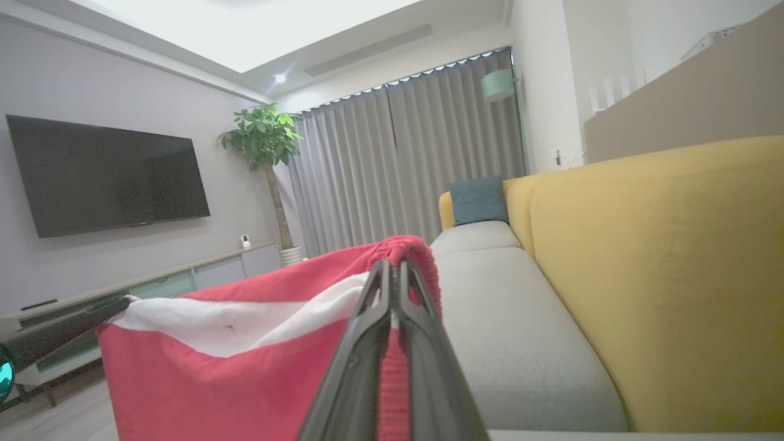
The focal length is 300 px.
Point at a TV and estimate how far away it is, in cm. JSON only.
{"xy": [110, 178], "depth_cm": 203.3}
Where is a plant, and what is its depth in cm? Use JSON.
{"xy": [262, 136], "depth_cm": 327.1}
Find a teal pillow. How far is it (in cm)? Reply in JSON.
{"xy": [478, 193], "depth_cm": 262.7}
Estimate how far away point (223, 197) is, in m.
3.018
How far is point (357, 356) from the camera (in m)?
0.068
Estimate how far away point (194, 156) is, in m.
2.683
